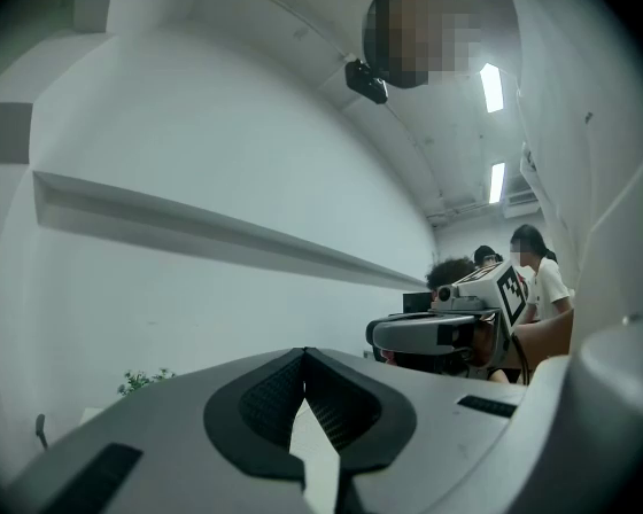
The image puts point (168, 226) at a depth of fifty-four centimetres.
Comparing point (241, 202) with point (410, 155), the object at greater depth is point (410, 155).
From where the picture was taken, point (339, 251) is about one hundred ten centimetres away.
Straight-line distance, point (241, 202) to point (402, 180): three hundred forty-eight centimetres.
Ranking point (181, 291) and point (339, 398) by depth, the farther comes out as point (181, 291).
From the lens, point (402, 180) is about three hundred twenty centimetres away.
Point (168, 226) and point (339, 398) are eighty centimetres apart.
